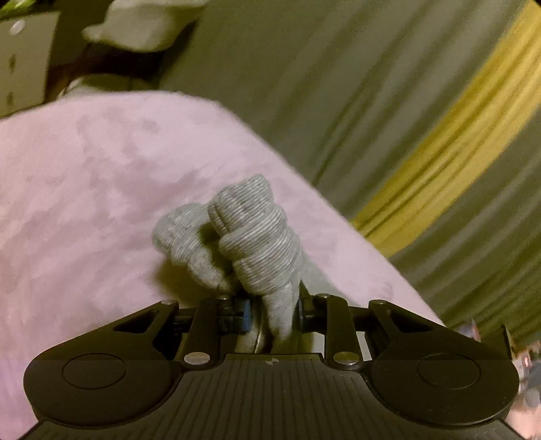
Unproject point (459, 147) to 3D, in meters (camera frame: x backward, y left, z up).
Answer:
(-0.899, -0.887, 0.362)

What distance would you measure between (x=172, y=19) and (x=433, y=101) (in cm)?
116.5

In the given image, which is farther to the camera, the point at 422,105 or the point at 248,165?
the point at 422,105

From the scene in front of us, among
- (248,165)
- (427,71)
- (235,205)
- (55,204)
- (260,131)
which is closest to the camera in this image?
(235,205)

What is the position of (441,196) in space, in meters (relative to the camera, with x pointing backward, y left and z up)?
(-1.048, -0.858, 0.144)

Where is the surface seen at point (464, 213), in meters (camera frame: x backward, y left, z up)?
(-1.035, -1.015, 0.063)

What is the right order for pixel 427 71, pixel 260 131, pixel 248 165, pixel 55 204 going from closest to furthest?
1. pixel 55 204
2. pixel 248 165
3. pixel 427 71
4. pixel 260 131

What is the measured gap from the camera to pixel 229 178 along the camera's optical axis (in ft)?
1.20

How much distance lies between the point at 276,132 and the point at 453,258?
1.21 metres

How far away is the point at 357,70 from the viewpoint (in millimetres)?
921

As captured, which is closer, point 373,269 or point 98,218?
point 98,218

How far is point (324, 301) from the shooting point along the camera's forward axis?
10.6cm

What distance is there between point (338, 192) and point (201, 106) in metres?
0.92

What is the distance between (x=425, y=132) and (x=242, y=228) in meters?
1.18

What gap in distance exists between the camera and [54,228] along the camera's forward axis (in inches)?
6.72

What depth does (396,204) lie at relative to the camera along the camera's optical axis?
1160 mm

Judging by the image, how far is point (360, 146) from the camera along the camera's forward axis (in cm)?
109.2

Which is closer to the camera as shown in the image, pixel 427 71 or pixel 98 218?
pixel 98 218

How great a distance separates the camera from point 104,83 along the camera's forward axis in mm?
1115

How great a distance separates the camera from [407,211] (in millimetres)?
1153

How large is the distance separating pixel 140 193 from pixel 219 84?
1150 mm

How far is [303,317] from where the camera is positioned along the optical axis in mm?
107

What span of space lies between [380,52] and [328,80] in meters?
0.29
